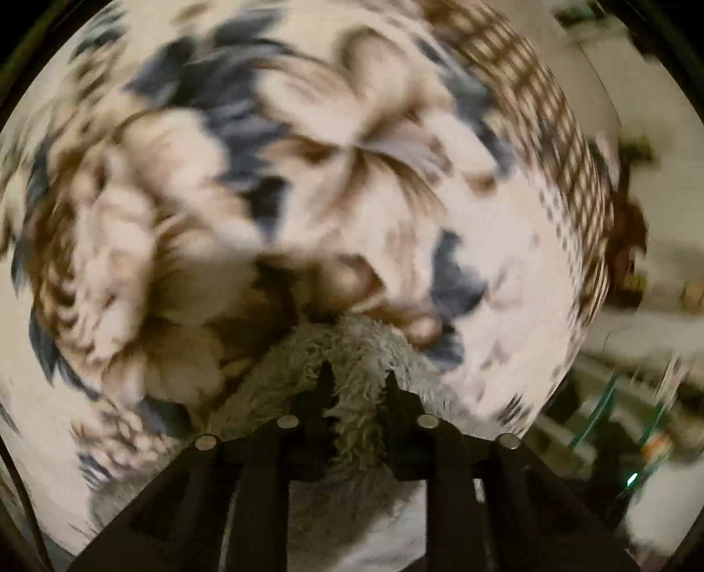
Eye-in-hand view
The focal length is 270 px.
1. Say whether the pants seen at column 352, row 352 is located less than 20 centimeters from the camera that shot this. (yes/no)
Yes.
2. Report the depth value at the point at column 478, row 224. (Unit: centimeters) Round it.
14 centimeters.
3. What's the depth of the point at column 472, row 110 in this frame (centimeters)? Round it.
12 centimeters.
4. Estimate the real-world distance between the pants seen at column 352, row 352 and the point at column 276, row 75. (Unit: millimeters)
136 millimeters.
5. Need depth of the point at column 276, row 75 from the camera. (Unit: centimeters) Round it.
9 centimeters.
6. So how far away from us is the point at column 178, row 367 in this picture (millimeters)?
110 millimeters.
